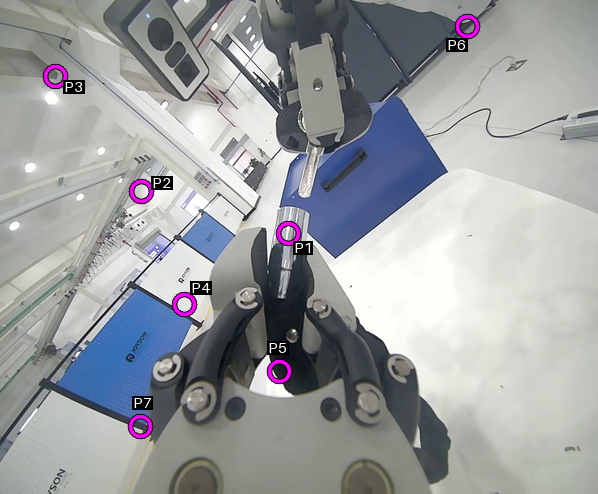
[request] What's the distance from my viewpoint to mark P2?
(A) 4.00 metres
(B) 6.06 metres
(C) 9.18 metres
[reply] (B) 6.06 metres
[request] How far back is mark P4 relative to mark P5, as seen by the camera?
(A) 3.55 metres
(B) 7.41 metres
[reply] (A) 3.55 metres
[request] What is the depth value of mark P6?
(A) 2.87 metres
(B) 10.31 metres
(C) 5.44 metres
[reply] (A) 2.87 metres
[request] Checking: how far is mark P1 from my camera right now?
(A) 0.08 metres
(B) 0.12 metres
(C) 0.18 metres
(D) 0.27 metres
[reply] (B) 0.12 metres
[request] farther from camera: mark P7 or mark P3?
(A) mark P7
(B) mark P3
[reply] (B) mark P3
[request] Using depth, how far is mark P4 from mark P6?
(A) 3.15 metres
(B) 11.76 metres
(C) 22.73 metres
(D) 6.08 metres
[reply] (D) 6.08 metres
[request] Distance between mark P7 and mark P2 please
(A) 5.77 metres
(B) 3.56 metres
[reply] (A) 5.77 metres
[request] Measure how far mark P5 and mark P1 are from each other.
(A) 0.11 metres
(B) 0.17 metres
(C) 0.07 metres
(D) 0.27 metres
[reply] (C) 0.07 metres
